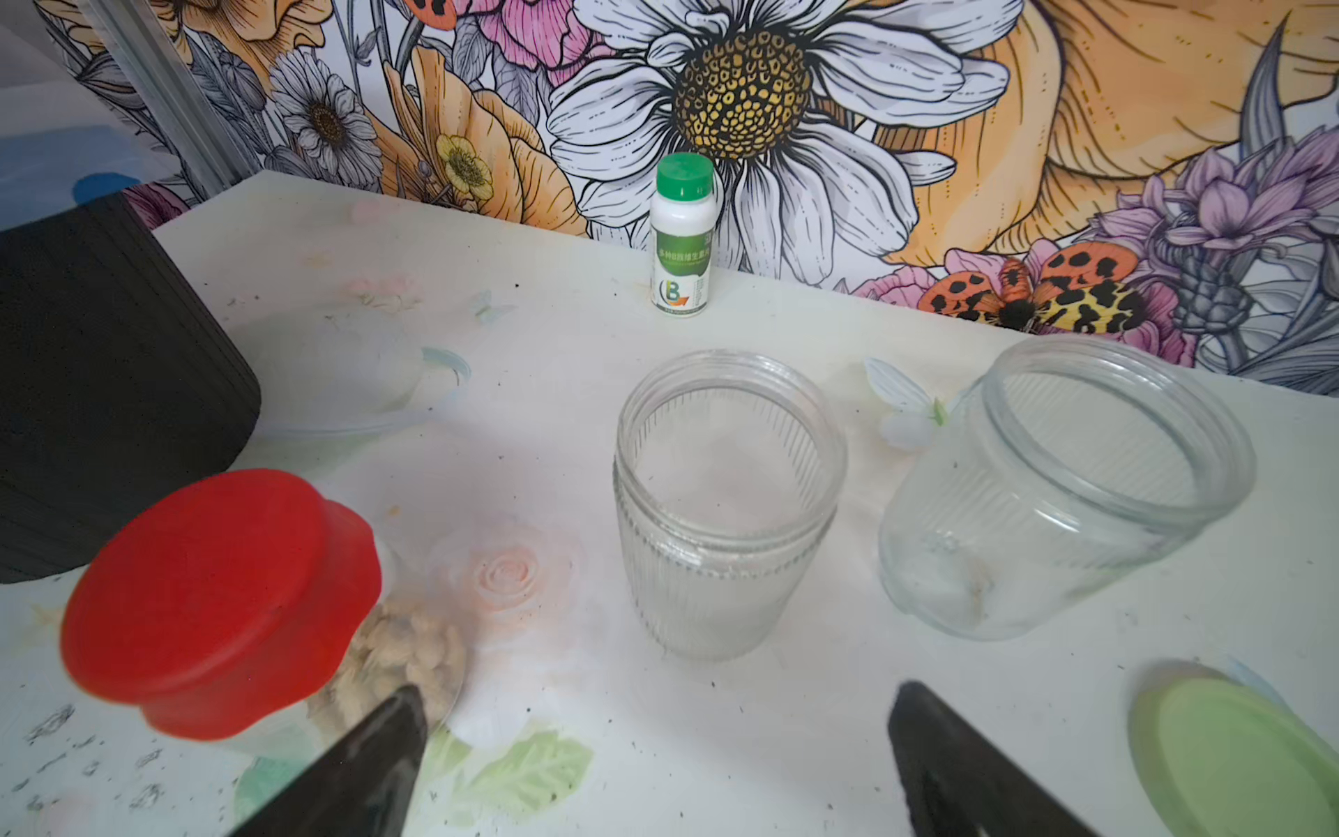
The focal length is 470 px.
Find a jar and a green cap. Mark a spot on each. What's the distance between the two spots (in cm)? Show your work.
Jar: at (244, 617), depth ≈ 12.6 cm
Green cap: at (685, 172), depth ≈ 32.3 cm
Gap across the image ≈ 25.2 cm
Depth gap = 32.3 - 12.6 = 19.7 cm
Total distance = sqrt(gap across the image^2 + depth gap^2) = sqrt(25.2^2 + 19.7^2) = 32.0 cm
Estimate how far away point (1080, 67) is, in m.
0.275
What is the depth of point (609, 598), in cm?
25.9
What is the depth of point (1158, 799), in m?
0.203
